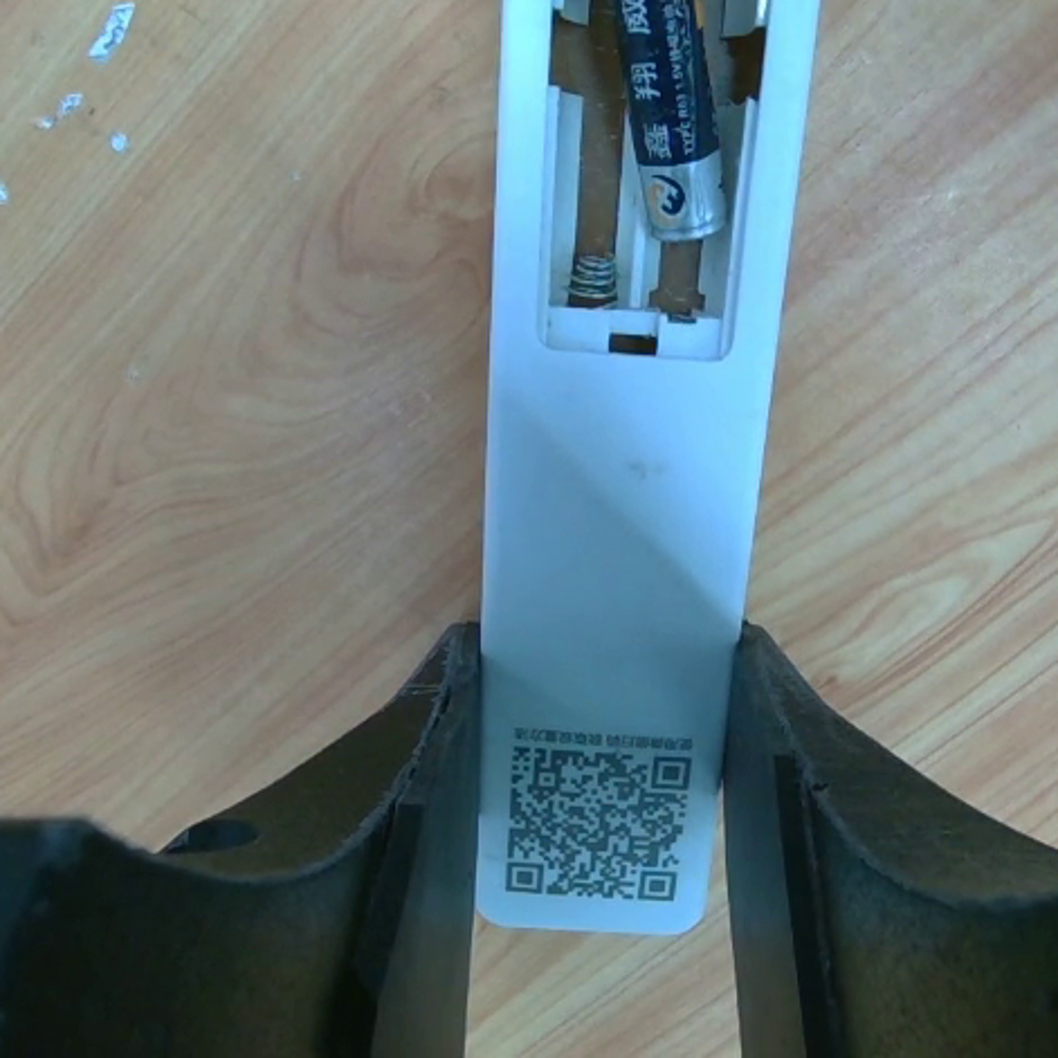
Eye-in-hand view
Depth estimate for the QR label at (598, 800), please. Give it in centimeters. 13.6
Depth estimate for the dark battery at (677, 52), please. Give it in centimeters. 10.5
Any idea how wide the QR label at (598, 800) is in centimeters? 2.4
